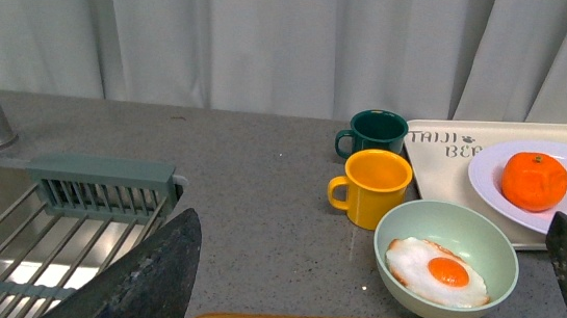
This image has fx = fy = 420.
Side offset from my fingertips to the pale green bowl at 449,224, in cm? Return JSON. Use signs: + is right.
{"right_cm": 11.6}
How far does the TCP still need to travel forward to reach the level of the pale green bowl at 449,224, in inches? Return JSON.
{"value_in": 10.4}
